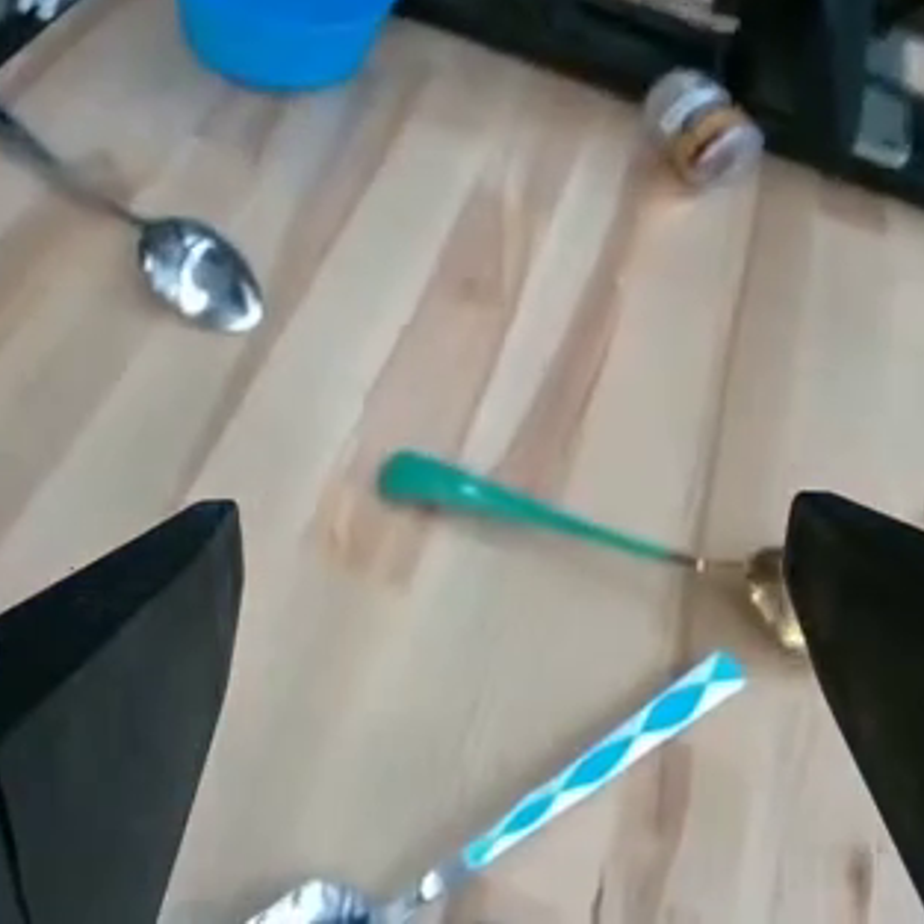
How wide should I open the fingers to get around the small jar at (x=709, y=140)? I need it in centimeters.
Around 4.2 centimeters.
